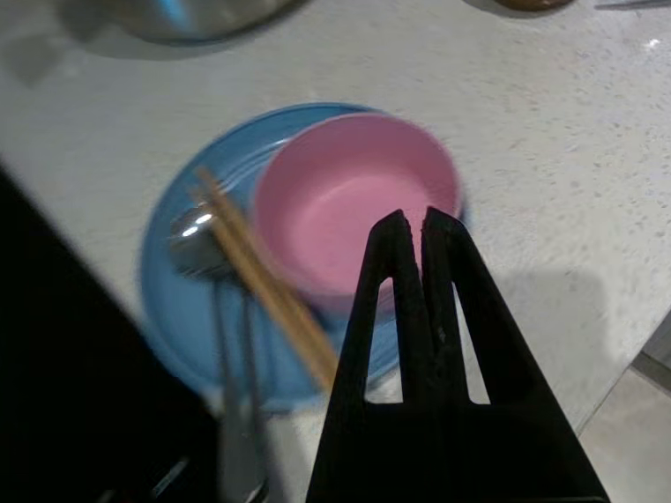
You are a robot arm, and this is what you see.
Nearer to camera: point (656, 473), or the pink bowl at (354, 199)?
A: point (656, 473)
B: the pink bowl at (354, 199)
B
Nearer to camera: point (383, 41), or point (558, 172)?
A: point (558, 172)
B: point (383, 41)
A
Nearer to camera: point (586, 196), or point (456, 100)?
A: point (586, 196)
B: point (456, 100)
A
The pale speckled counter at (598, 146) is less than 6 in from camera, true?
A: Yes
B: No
B
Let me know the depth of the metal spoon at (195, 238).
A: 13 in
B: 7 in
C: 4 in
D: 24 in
A
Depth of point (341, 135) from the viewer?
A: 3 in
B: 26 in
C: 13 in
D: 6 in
C
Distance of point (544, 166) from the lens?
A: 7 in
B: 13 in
B
